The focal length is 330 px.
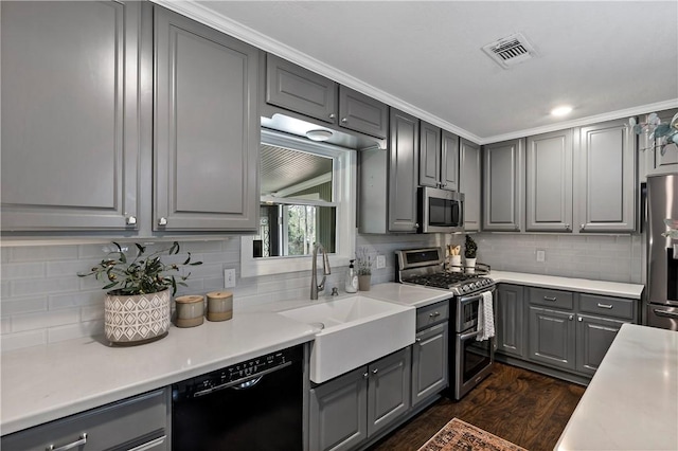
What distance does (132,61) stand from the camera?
1369 mm

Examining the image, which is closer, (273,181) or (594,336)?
(273,181)

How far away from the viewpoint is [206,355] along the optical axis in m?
1.30

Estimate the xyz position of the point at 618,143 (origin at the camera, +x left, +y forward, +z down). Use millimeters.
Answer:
(-2496, 2990, -734)

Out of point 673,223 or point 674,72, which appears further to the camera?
point 674,72

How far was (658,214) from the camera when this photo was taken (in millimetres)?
2629

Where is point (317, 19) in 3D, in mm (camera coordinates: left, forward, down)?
(109, 1673, -1031)

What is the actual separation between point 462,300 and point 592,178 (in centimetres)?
178

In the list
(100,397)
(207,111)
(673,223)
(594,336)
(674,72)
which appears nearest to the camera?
(100,397)

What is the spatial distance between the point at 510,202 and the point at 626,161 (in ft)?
3.40

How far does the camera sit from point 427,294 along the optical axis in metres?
2.55

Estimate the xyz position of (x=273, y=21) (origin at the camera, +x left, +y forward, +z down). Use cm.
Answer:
(33, 169, -103)

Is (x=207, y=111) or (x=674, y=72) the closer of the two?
(x=207, y=111)

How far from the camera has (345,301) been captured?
242 centimetres

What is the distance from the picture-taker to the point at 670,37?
1.78m

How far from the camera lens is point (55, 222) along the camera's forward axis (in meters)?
1.19

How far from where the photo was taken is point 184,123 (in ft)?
5.00

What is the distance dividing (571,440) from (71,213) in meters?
1.71

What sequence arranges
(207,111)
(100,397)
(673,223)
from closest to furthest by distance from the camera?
1. (100,397)
2. (673,223)
3. (207,111)

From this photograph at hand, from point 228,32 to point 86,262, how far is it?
1.29 metres

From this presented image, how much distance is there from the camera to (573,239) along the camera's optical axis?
3529mm

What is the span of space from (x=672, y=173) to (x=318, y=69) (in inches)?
111

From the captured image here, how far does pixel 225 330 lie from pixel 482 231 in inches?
128
